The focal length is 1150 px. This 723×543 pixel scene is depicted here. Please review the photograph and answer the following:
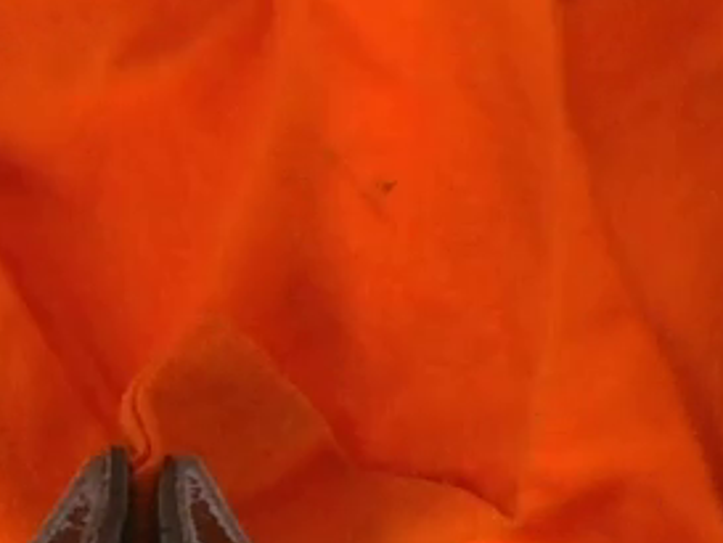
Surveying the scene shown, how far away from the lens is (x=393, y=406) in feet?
0.681

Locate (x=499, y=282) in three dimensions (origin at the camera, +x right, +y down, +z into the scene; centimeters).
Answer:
(2.3, 0.2, 20.3)

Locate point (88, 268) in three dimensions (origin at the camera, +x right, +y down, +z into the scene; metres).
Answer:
(-0.053, -0.001, 0.216)

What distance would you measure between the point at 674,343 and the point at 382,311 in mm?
53

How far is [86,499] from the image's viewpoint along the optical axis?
0.387ft

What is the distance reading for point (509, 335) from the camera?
0.675ft

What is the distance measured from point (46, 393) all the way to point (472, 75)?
0.328ft

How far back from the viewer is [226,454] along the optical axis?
0.155 m

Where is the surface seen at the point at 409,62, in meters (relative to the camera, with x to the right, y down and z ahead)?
(0.007, -0.035, 0.195)

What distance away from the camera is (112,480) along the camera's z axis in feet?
0.414

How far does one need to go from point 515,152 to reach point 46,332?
94 mm

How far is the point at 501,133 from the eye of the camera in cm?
19.7

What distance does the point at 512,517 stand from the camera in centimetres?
21.3

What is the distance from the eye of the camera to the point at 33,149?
8.35 inches

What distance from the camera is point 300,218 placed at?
20.4 centimetres

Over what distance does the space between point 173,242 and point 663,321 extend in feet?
0.293
